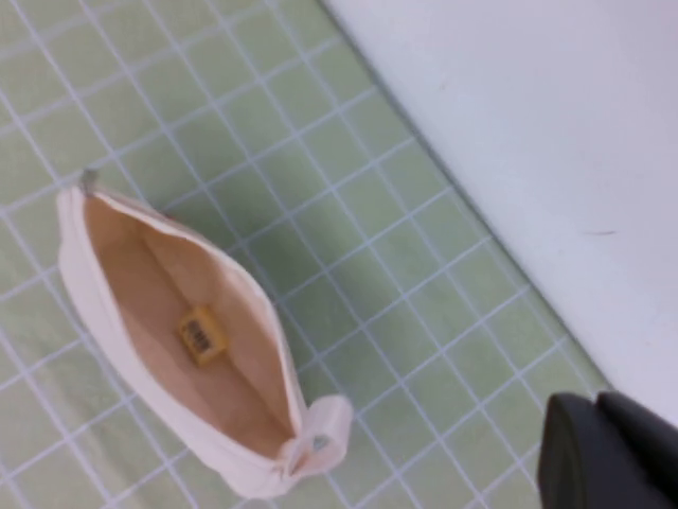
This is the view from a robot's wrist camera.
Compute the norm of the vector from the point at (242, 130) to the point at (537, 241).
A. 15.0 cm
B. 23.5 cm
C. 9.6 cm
B.

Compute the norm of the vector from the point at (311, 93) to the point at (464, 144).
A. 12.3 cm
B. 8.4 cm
A.

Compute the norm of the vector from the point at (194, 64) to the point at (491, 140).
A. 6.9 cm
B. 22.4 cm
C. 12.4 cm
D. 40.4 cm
B.

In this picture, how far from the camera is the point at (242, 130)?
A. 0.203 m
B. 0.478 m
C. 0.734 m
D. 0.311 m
B.

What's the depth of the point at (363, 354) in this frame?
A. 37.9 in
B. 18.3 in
B.

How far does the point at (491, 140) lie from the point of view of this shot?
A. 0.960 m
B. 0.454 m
B.

